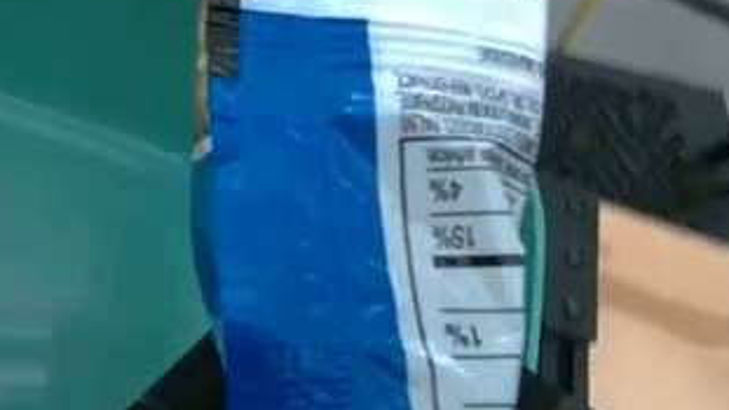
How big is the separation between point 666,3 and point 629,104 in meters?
1.132

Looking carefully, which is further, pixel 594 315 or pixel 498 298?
pixel 594 315

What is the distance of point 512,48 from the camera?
71 millimetres

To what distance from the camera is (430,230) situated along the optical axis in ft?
0.215

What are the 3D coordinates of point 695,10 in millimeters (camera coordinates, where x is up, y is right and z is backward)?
(430, 717, -1807)

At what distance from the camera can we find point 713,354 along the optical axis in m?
0.331

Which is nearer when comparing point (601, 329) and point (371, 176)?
point (371, 176)

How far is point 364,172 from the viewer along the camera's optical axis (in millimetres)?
65

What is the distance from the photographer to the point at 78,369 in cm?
21.6

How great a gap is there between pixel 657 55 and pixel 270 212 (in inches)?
69.91

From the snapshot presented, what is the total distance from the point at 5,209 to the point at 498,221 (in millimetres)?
195

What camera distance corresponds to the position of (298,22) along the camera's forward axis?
0.065 m

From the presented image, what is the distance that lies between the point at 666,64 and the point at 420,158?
1776 mm

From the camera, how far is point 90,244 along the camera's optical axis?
22.9 cm

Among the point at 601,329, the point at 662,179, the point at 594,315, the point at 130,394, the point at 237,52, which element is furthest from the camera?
the point at 662,179

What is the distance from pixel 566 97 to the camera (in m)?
0.750

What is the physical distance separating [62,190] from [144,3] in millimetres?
73

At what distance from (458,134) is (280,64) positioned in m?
0.016

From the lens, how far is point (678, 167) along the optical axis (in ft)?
2.517

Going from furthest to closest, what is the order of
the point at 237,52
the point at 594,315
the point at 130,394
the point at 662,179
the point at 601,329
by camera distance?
the point at 662,179 → the point at 601,329 → the point at 594,315 → the point at 130,394 → the point at 237,52

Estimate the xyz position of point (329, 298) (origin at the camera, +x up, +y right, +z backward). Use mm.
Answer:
(-8, -3, -63)

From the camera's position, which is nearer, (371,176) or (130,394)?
(371,176)

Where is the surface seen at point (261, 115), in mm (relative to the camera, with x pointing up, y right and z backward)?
(7, -9, -64)
